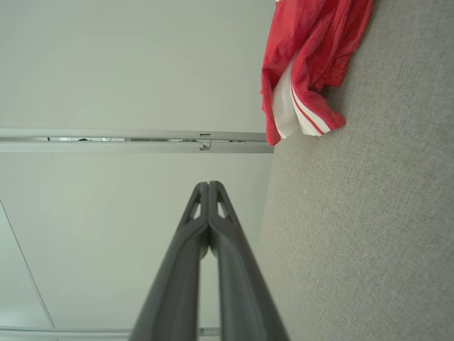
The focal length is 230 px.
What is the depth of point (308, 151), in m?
0.26
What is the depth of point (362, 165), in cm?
18.1
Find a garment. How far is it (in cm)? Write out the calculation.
Location: (309, 66)
Opposite edges: (263, 60), (344, 77)
Size in pixels = sqrt((344 - 263)^2 + (77 - 60)^2) = 83 px
True size ≈ 7.4 cm
Distance = focal length * true size / size in pixels = 230 * 7.4 / 83 = 20.5 cm
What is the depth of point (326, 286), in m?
0.23
